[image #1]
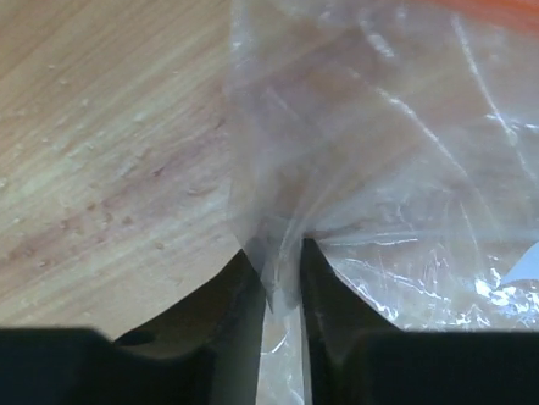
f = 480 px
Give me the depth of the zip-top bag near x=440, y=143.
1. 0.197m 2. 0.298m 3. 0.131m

3

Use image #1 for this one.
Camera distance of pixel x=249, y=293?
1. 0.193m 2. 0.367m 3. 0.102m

3

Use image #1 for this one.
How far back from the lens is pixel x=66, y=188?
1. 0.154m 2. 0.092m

1

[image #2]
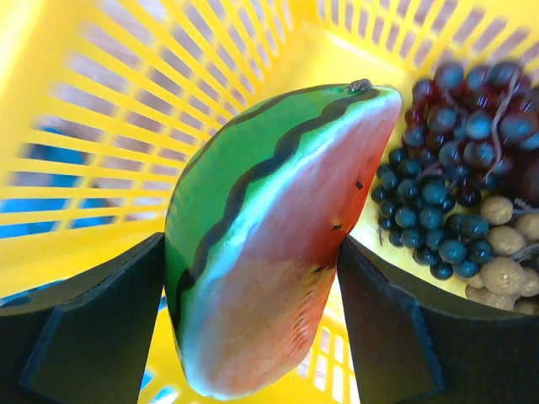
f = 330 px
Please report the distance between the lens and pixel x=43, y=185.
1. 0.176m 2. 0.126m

1

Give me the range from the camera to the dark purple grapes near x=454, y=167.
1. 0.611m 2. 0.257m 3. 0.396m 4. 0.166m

2

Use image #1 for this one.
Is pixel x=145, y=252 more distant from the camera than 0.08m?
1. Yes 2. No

1

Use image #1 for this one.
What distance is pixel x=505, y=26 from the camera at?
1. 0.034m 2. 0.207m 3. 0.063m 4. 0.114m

4

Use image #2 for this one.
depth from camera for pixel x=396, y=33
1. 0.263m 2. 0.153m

1

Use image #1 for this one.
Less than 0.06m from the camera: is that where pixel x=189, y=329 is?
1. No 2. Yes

1

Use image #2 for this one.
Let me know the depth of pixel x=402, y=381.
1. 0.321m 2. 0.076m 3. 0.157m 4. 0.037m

2

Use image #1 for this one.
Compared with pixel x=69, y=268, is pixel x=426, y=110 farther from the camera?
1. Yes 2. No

2

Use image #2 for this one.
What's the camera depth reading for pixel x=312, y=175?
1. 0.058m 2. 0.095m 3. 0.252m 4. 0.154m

2

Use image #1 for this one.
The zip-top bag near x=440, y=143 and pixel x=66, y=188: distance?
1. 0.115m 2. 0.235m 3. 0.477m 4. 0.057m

1

